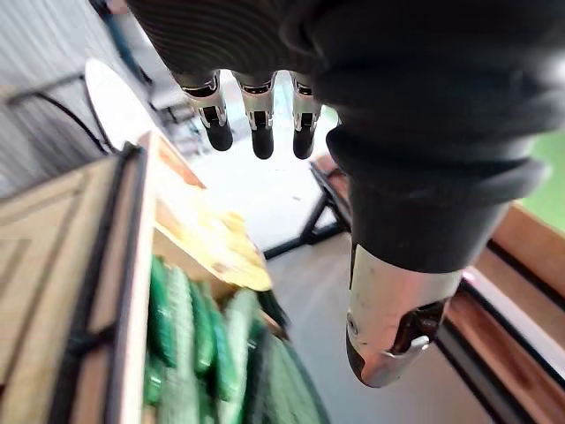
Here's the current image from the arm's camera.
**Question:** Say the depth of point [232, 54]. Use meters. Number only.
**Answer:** 0.073

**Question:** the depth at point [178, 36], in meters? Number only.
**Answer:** 0.072

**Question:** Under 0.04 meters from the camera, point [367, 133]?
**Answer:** No

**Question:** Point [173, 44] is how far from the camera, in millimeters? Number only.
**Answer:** 75

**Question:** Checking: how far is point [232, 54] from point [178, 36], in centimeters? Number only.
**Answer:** 1.5

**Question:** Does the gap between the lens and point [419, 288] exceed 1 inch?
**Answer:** Yes

